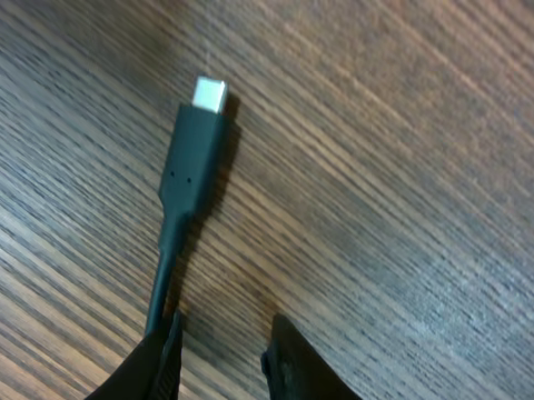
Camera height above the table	9 cm
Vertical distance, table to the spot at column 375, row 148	0 cm
